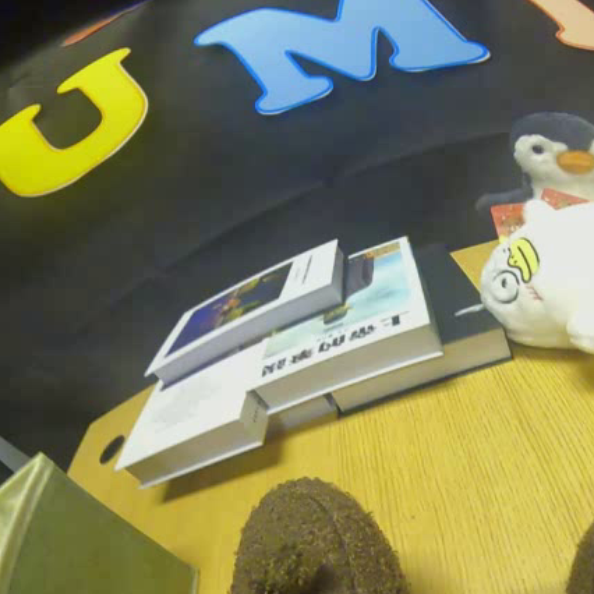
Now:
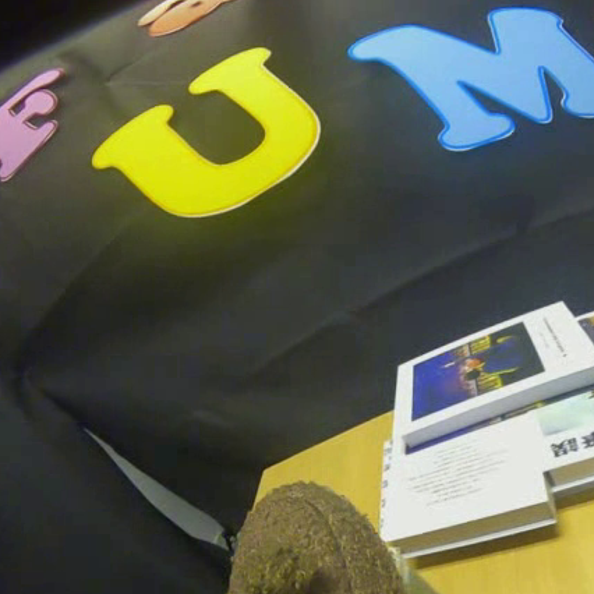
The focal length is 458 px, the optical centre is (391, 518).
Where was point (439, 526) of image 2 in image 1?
[152, 452]
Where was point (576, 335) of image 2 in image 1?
[326, 264]
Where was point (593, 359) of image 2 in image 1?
[325, 281]
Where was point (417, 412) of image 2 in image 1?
[172, 349]
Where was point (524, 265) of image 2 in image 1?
[330, 215]
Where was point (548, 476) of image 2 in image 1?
[255, 396]
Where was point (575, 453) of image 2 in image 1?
[279, 371]
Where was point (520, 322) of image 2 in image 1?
[291, 261]
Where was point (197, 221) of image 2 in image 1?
[36, 199]
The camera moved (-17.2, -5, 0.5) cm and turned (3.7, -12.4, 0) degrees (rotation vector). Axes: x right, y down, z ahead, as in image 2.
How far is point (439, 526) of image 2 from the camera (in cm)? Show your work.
Match in image 1: (152, 452)
Lens distortion: too large to triangulate
Estimated depth ~ 40.4 cm
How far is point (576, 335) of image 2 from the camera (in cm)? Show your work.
Match in image 1: (326, 264)
Lens distortion: too large to triangulate
Estimated depth ~ 42.5 cm
